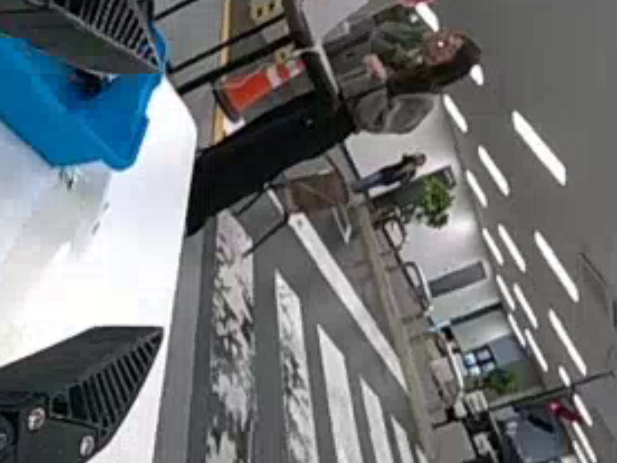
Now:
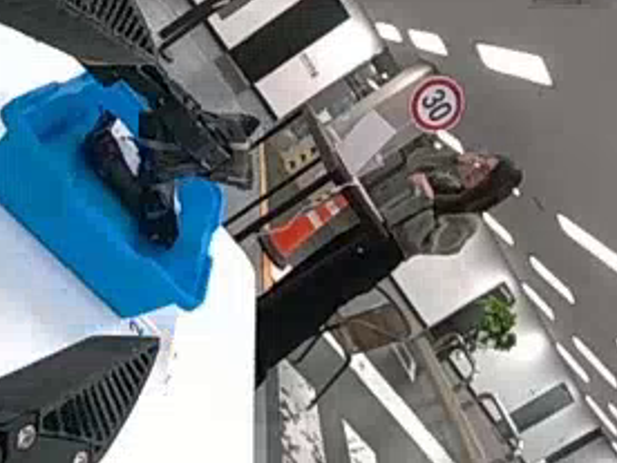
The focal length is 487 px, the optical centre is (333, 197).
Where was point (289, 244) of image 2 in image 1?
[244, 100]
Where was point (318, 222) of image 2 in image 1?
[276, 81]
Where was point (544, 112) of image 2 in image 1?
[525, 3]
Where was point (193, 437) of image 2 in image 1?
[119, 281]
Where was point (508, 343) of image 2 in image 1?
[440, 221]
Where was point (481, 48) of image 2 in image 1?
out of view
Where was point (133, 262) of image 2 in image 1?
[63, 119]
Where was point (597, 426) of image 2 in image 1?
[500, 300]
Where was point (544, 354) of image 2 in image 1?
[470, 235]
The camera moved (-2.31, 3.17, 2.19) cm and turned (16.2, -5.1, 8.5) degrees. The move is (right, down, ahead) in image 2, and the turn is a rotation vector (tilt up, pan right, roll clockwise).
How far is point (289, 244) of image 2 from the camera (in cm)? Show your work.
In image 1: (244, 100)
Lens distortion: small
Corrected for the turn = (244, 100) rotated by (-16.2, 5.1, -8.5) degrees = (286, 250)
Shift in y = 250 - 244 = 6 px, too small to triangulate
Depth by eye ≈ 360.9 cm
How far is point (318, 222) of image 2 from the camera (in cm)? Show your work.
In image 1: (276, 81)
Lens distortion: small
Corrected for the turn = (276, 81) rotated by (-16.2, 5.1, -8.5) degrees = (315, 227)
Shift in y = 227 - 222 = 5 px, too small to triangulate
Depth by eye ≈ 361.2 cm
